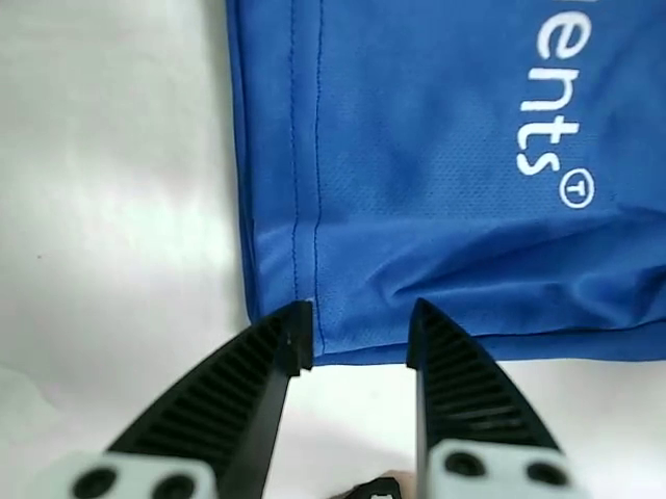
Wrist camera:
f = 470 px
[request] In terms of distance to the camera, which is greater: point <588, 337> or point <330, 135>?
[reply] point <588, 337>
[request] between point <111, 200> and point <306, 63> which is further from camera
[reply] point <111, 200>
[request] Determine whether point <142, 400> is located at a distance greater than 50cm from the camera. Return a boolean.
[reply] false
[request] distance point <306, 63> and point <281, 139>
Use cm.
[reply] 2.2cm
